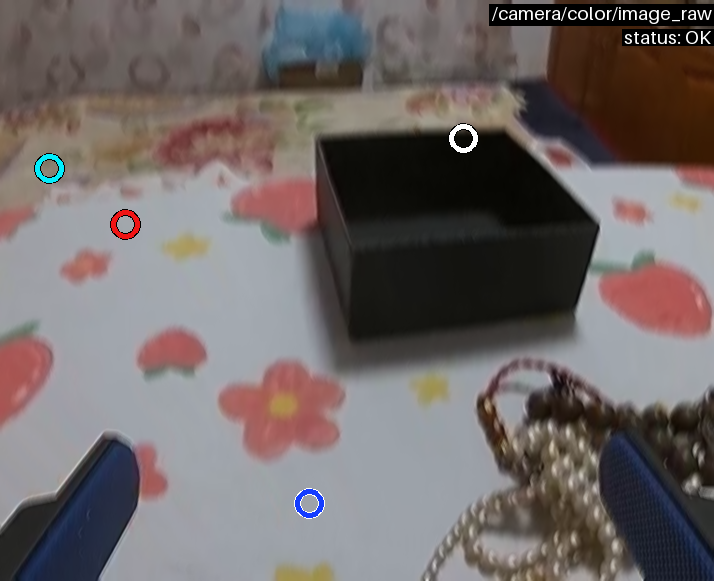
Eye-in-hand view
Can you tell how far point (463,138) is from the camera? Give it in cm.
About 35.9 cm.

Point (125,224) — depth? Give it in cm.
Close to 37.1 cm.

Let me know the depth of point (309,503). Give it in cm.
21.1 cm.

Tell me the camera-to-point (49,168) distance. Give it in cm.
101.9 cm or so.

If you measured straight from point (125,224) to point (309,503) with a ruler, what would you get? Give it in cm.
24.8 cm

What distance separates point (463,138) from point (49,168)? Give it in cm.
96.5 cm or so.

